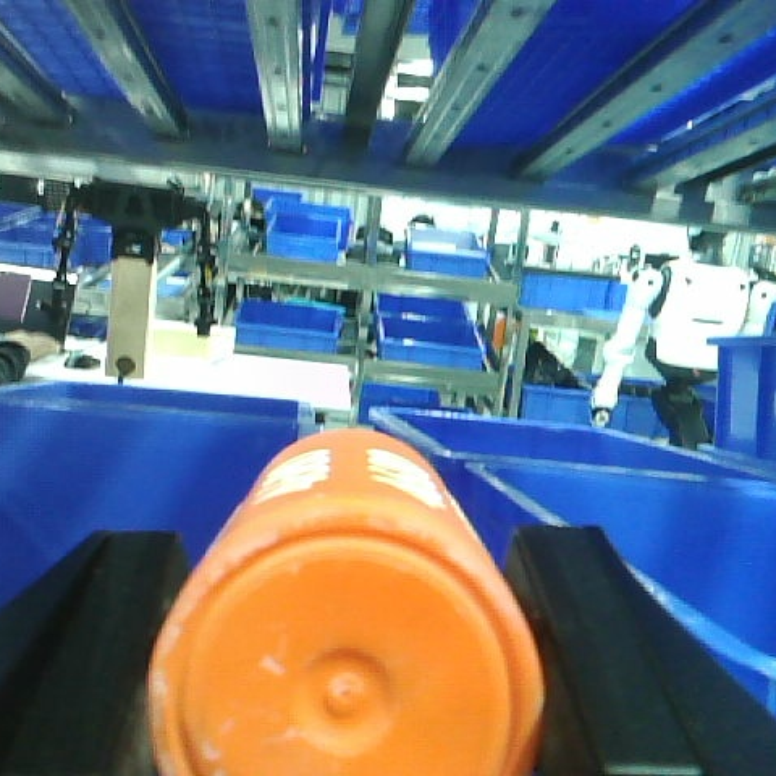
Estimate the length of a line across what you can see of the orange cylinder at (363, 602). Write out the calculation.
Actual size: about 3.8 cm
Endpoints: (175, 602), (516, 602)
Size in pixels = 516 - 175 = 341 px
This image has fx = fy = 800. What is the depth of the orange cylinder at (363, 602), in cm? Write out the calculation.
Depth = focal length * actual size / size in pixels = 800 * 3.8 / 341 = 8.9 cm
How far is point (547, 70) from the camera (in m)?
0.720
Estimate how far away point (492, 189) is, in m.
1.036
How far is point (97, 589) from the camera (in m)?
0.103
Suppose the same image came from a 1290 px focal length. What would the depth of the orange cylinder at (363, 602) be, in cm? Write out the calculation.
Depth = focal length * actual size / size in pixels = 1290 * 3.8 / 341 = 14.4 cm
